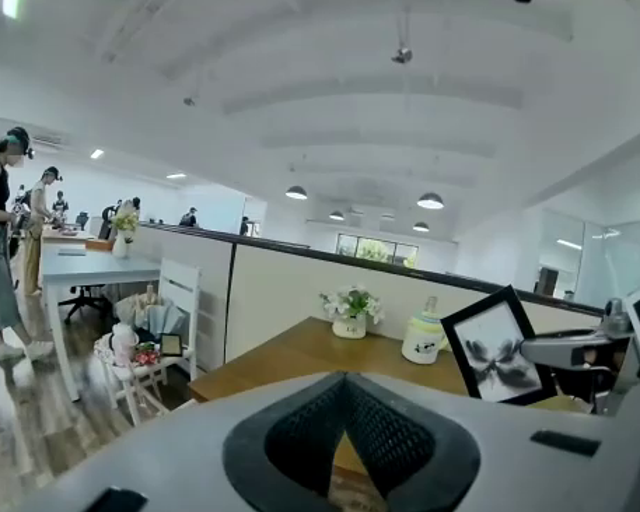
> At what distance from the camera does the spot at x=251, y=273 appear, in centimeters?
approx. 104.0 cm
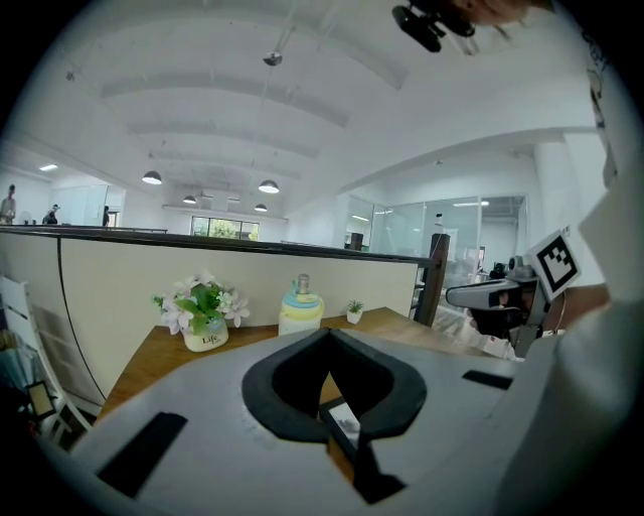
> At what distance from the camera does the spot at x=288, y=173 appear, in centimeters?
approx. 420.5 cm
